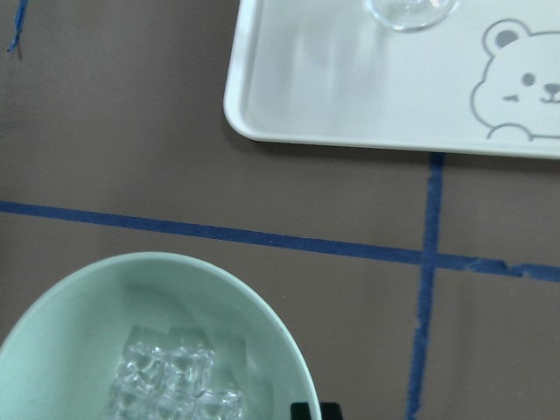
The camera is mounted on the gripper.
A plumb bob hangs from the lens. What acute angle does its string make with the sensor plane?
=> Approximately 74°.
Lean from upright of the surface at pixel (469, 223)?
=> Approximately 90°.
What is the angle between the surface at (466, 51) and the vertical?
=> Approximately 89°.
